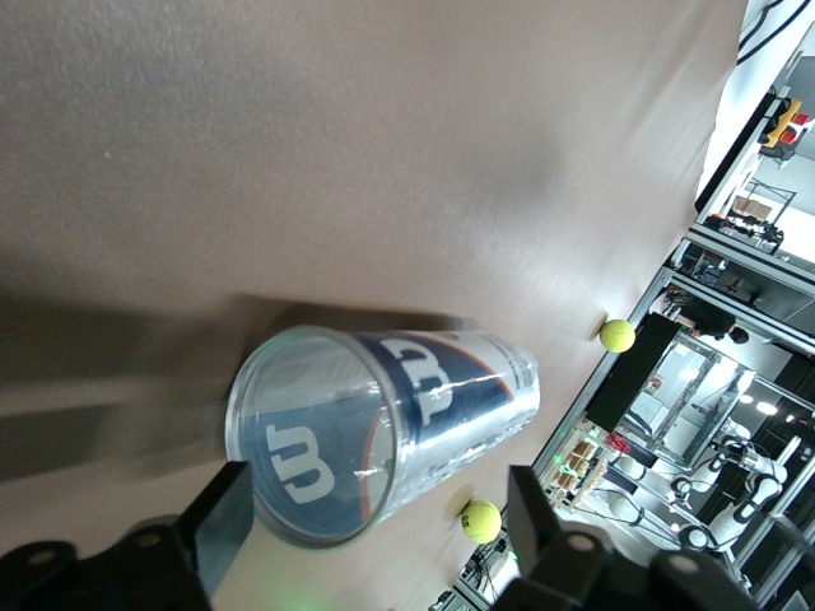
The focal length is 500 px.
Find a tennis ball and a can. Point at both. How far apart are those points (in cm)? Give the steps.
Tennis ball: pixel (479, 516), depth ≈ 81.7 cm
Can: pixel (349, 423), depth ≈ 20.2 cm
Difference in the image plane ≈ 32.6 cm
Depth difference = 81.7 − 20.2 = 61.5 cm
Total distance = √(difference in the image plane² + depth difference²) = √(32.6² + 61.5²) = 69.6 cm
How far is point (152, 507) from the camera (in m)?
0.187
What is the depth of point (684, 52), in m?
0.430
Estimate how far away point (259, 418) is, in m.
0.189
